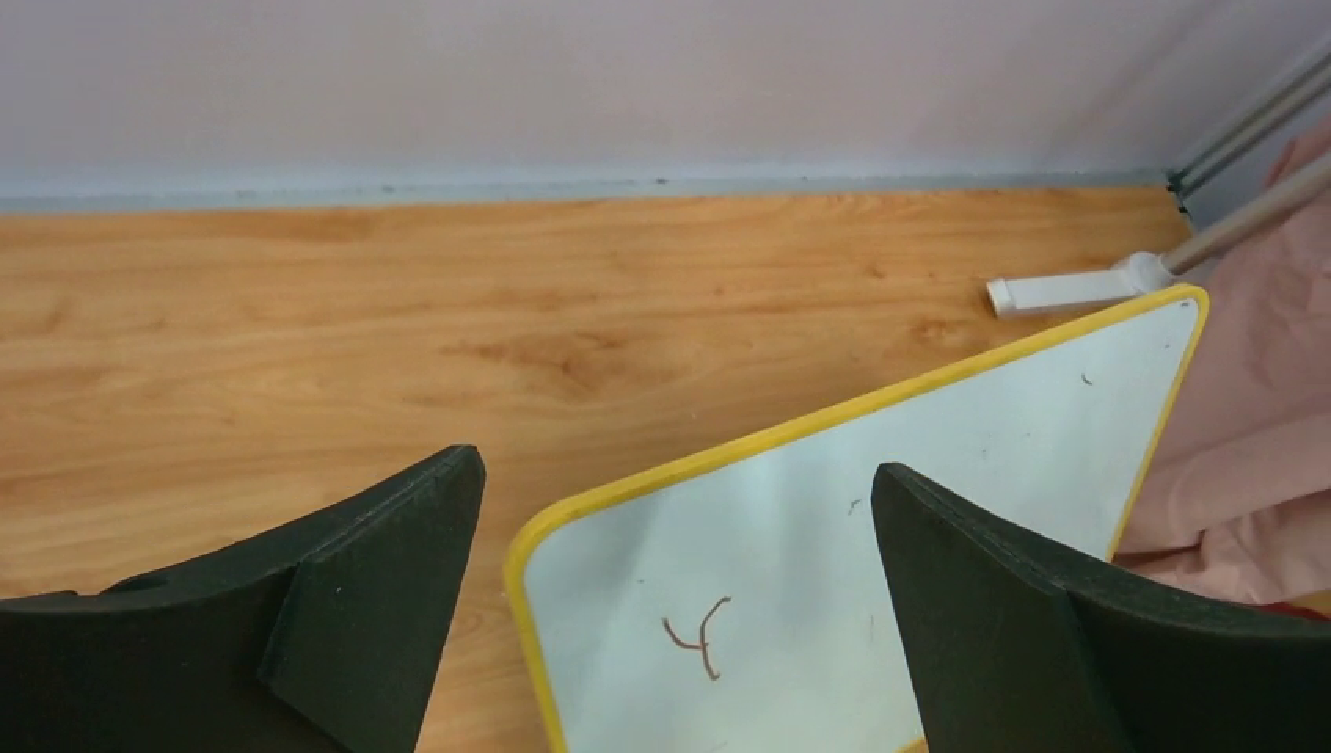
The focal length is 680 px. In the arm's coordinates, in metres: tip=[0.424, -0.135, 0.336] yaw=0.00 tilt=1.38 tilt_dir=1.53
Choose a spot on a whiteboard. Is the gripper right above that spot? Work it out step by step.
Whiteboard: at (732, 532)
Where the gripper would land: (622, 564)
Gap right in the image ≈ 0.040 m
Gap up in the image ≈ 0.015 m
Image right, in the arm's axes = (cos(yaw), sin(yaw)) = (cos(0.00), sin(0.00)) = (1.000, 0.000)
Image up, in the arm's axes = (-sin(yaw), cos(yaw)) = (0.000, 1.000)
Move = gap right × image right + gap up × image up = 0.040 × (1.000, 0.000) + 0.015 × (0.000, 1.000) = (0.040, 0.015) m
Goal = tip + move = (0.424, -0.135) + (0.040, 0.015) = (0.464, -0.120) m
Length of the move = √(0.040² + 0.015²) = 0.043 m
Lined up (within 0.02 m)? 0.043 ≥ 0.02, so no
